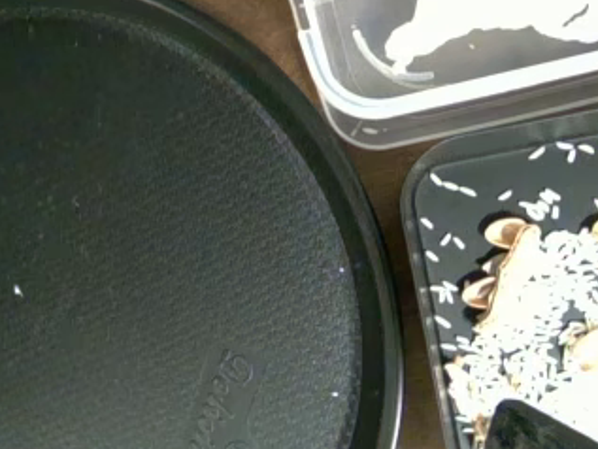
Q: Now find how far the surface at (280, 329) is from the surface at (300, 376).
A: 2.3 cm or so.
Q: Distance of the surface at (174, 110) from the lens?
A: I'd estimate 28.0 cm.
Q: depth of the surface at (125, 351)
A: It's roughly 29.0 cm from the lens.
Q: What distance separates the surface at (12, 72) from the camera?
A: Estimated at 28.4 cm.
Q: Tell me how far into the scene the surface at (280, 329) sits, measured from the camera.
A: It's 28.3 cm away.
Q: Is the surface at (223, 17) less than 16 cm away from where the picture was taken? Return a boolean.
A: false
